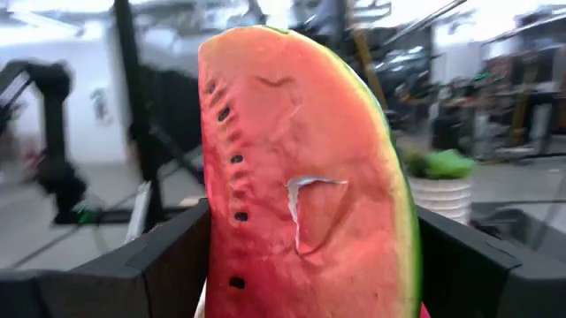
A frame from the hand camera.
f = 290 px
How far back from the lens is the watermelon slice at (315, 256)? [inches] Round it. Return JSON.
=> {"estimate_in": 3}
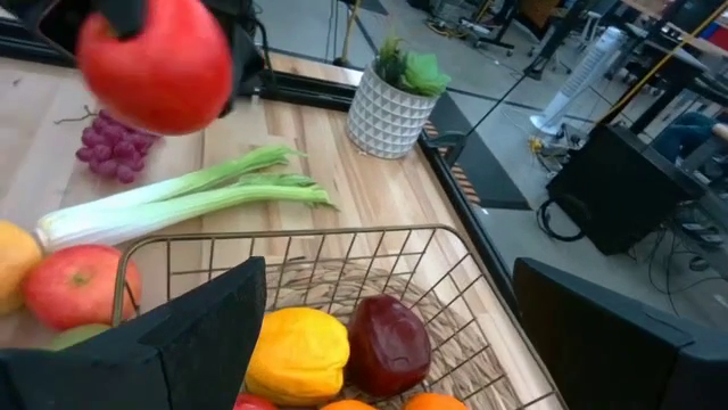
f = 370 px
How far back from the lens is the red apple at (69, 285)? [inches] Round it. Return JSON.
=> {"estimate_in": 11}
